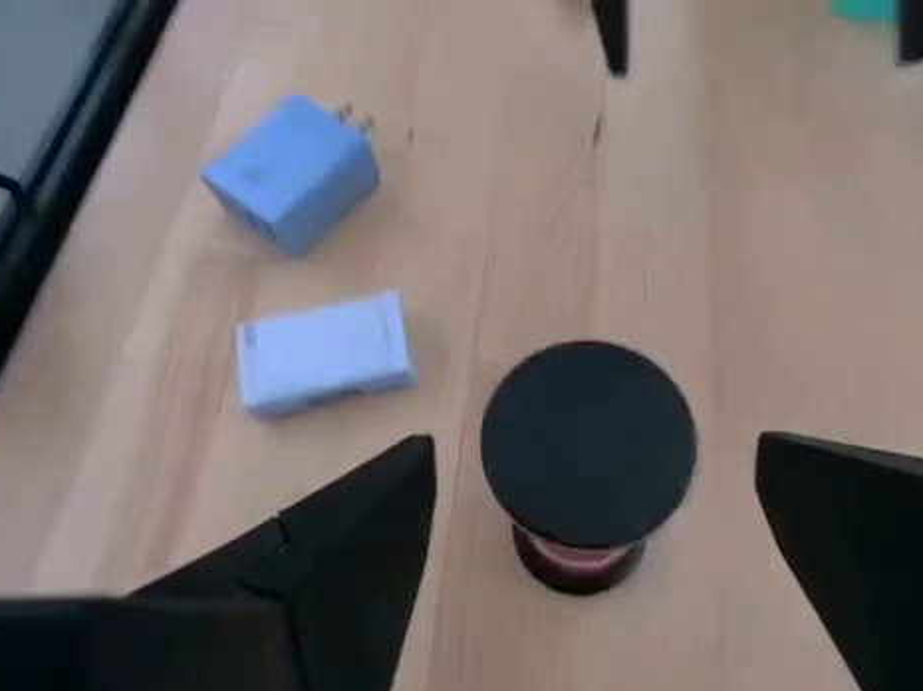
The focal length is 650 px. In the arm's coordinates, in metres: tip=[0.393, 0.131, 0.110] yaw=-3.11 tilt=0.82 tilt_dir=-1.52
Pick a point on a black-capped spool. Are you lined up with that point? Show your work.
Black-capped spool: pixel (588, 433)
Going straight down, the gripper lands at: (597, 498)
Gap right in the image ≈ -0.002 m
Gap up in the image ≈ 0.014 m
Image right, in the arm's axes = (cos(yaw), sin(yaw)) = (cos(-3.11), sin(-3.11)) = (-1.000, -0.032)
Image up, in the arm's axes = (-sin(yaw), cos(yaw)) = (0.032, -1.000)
Move = gap right × image right + gap up × image up = -0.002 × (-1.000, -0.032) + 0.014 × (0.032, -1.000) = (0.002, -0.014) m
Target = tip + move = (0.393, 0.131) + (0.002, -0.014) = (0.395, 0.117) m
Distance to move = √(0.002² + (-0.014)²) = 0.014 m
Lined up (within 0.02 m)? 0.014 < 0.02, so yes
